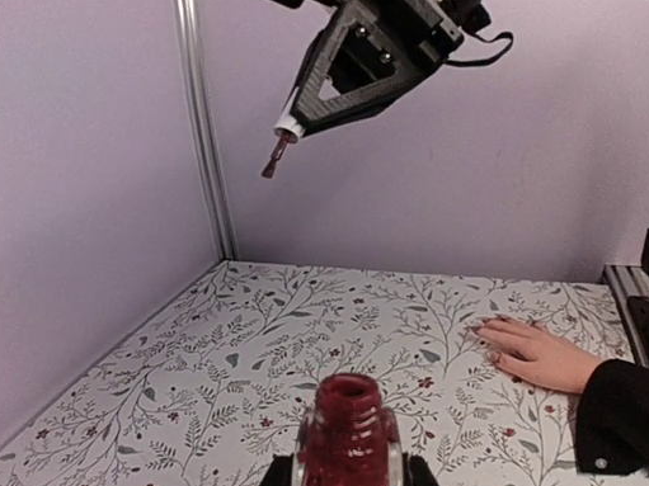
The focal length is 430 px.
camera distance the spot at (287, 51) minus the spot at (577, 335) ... 21.1 cm
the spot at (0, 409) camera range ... 42.8 cm
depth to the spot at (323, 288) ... 69.4 cm
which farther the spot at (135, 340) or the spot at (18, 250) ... the spot at (135, 340)
